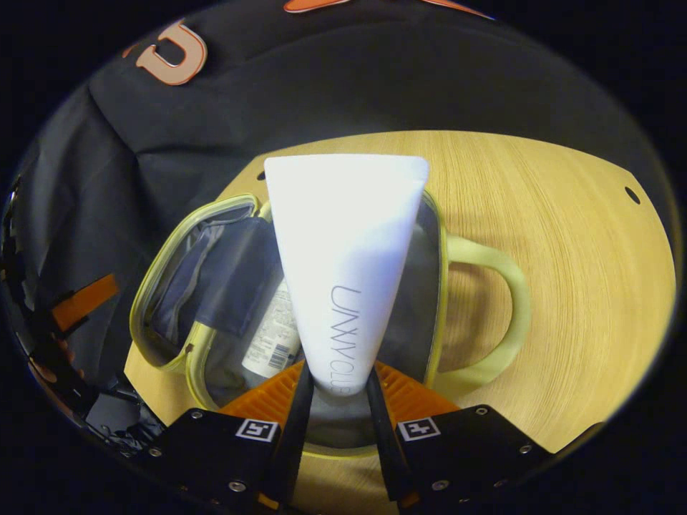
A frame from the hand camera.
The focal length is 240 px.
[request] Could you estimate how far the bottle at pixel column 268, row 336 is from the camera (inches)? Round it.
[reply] 8 in.
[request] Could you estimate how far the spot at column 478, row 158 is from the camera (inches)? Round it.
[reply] 12 in.
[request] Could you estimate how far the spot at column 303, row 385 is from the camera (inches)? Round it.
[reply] 4 in.
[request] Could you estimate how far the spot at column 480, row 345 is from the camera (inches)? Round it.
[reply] 7 in.
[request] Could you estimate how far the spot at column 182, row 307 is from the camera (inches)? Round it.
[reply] 10 in.
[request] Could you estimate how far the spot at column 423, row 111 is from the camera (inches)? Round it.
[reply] 14 in.
